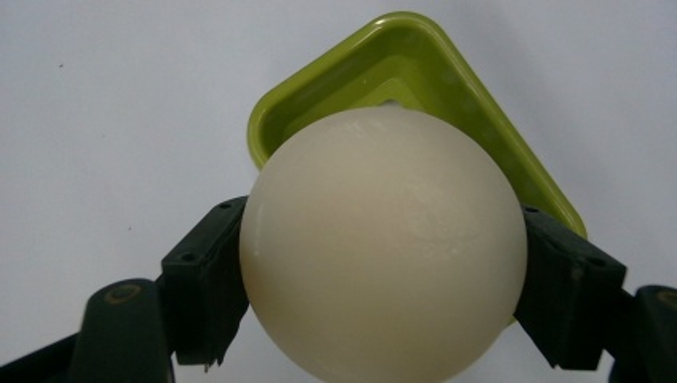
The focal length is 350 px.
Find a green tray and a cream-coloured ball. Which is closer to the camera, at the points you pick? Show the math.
Green tray: at (398, 64), depth ≈ 16.1 cm
Cream-coloured ball: at (384, 235), depth ≈ 7.0 cm
Compare the depths: 7.0 < 16.1
Closer: cream-coloured ball
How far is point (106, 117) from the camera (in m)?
0.184
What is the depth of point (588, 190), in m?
0.164
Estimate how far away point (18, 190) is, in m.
0.186
